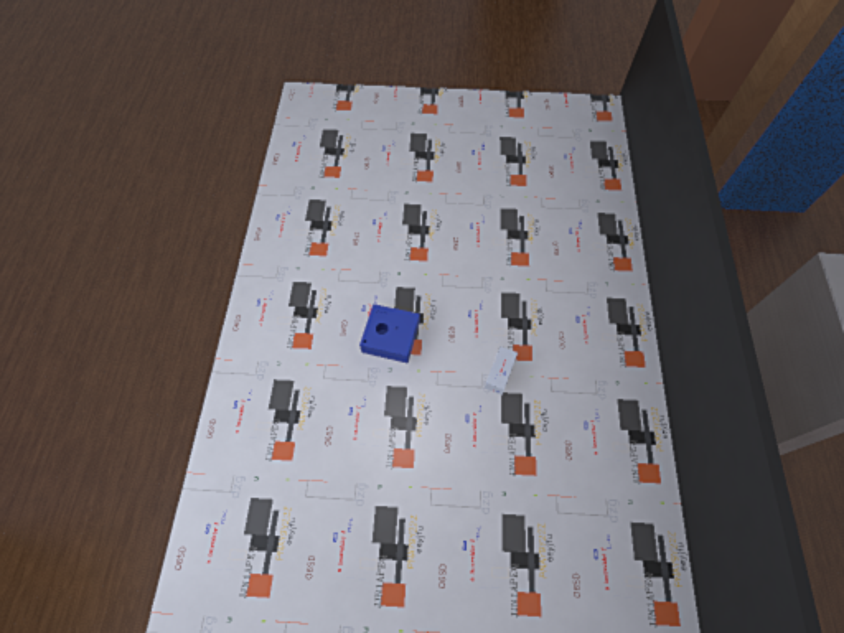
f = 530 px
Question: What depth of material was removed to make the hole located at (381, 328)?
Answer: about 1.4 in

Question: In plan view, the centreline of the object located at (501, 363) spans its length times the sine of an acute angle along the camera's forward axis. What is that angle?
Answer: about 67 deg

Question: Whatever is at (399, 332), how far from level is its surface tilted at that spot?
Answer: about 0 deg

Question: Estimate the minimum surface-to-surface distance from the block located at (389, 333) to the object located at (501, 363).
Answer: about 6.9 in

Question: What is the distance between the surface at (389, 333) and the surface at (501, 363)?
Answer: about 9.9 in

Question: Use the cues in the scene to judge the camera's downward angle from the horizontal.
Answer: about 63 deg

